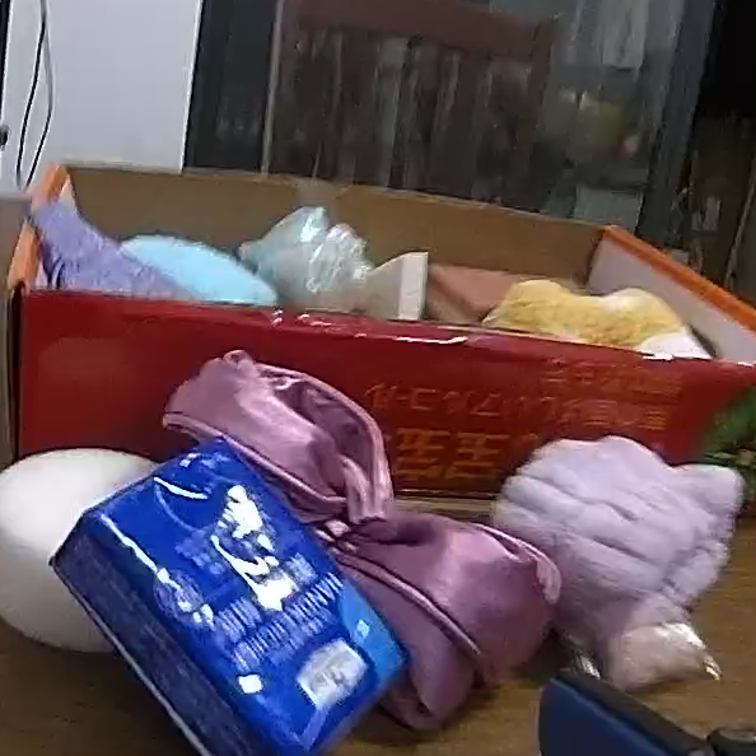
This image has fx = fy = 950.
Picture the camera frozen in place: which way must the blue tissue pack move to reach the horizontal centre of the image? right
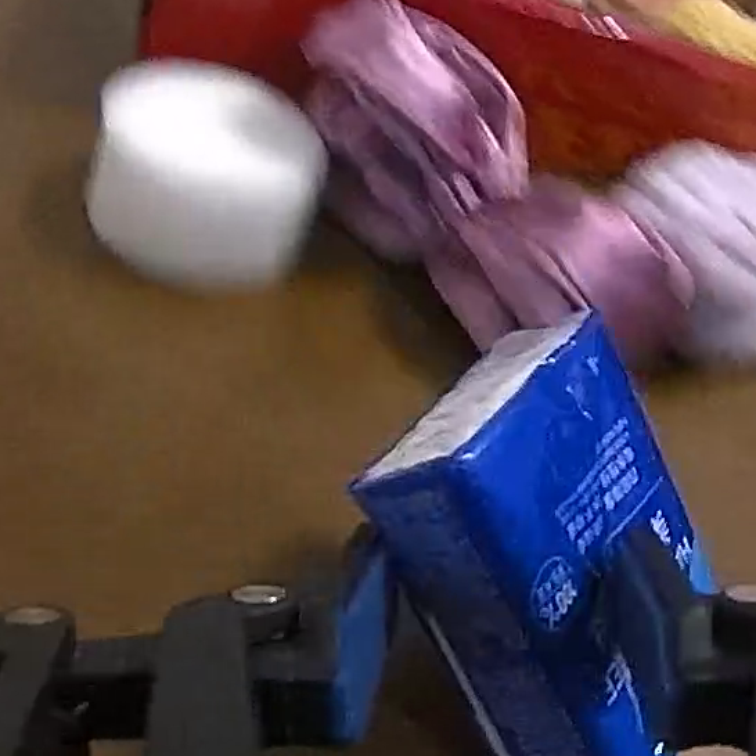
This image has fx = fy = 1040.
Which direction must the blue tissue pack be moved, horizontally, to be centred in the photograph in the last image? left
